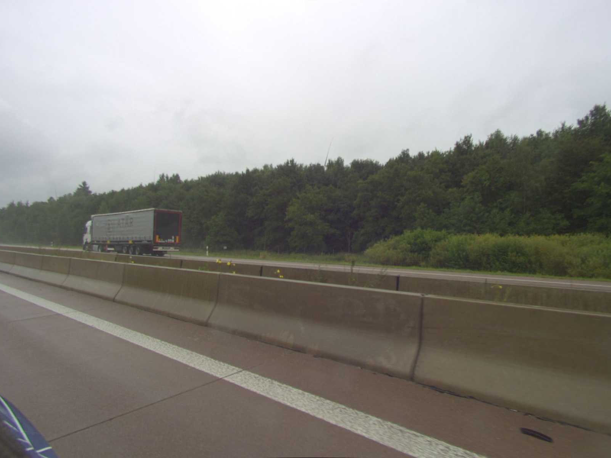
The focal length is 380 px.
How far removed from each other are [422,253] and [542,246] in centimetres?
801

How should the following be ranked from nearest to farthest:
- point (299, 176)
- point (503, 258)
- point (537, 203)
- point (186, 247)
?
point (503, 258) → point (186, 247) → point (537, 203) → point (299, 176)

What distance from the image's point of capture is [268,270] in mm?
8674

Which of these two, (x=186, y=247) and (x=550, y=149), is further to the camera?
(x=550, y=149)

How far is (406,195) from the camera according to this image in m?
48.0

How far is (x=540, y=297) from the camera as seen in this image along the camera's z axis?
5.04 m

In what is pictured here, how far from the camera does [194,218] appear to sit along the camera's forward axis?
3296 cm

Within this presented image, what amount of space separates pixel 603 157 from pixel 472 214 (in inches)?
555

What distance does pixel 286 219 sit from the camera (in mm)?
63089

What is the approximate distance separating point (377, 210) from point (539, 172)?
21.7 meters

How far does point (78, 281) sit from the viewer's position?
398 inches

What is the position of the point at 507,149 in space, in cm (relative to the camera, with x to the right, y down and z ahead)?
(3019, -1163, 5612)

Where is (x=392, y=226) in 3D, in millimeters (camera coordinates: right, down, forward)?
(12376, -391, 54037)

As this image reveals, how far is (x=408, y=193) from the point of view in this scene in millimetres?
47792

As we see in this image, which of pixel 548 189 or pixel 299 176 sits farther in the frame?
pixel 299 176

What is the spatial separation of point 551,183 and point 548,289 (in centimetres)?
3868

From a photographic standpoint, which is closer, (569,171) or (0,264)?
(0,264)

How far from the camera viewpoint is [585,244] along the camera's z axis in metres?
24.9

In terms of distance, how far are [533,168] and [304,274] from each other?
3904cm

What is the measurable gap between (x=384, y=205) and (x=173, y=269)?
4633cm

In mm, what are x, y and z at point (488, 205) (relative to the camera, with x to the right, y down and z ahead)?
(19911, -2441, 40831)

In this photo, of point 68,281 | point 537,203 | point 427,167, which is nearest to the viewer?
point 68,281

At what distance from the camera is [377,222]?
180ft
